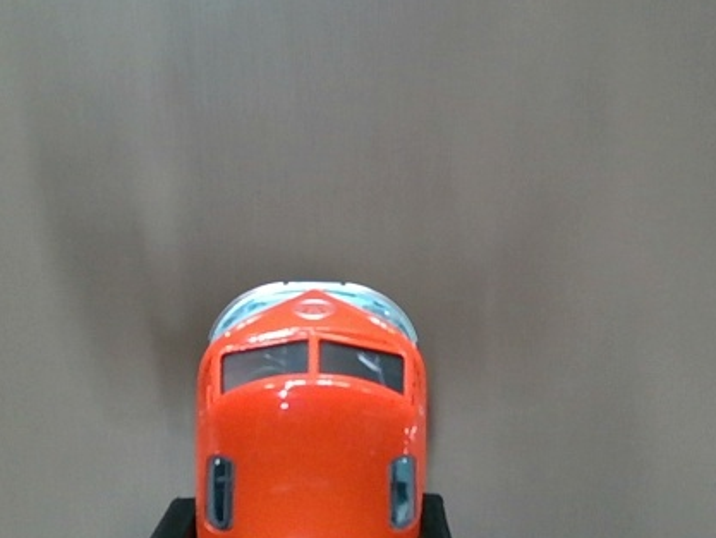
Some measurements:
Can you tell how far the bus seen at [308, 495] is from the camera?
4.8 in or so.
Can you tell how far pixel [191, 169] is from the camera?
6.4 in or so.
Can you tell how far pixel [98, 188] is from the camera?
6.4 in or so.
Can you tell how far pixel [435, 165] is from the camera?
6.6 in or so.
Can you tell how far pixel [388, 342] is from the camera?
5.4 in or so.
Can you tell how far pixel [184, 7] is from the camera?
6.3 in or so.
